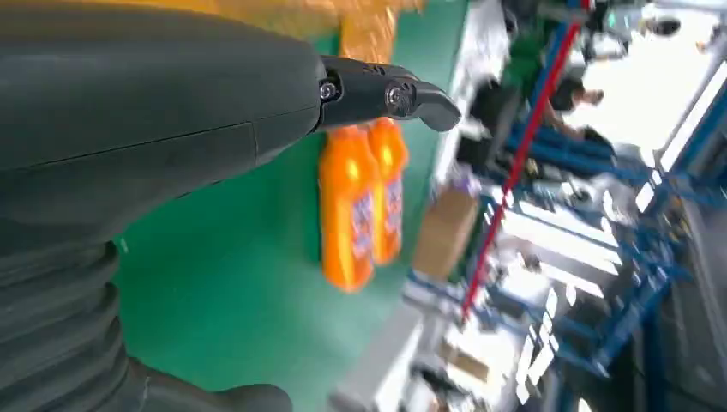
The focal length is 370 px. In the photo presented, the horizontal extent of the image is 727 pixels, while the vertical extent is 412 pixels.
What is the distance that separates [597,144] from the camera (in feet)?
8.36

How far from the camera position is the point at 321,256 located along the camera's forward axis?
59.5 centimetres

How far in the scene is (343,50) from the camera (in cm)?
43.4
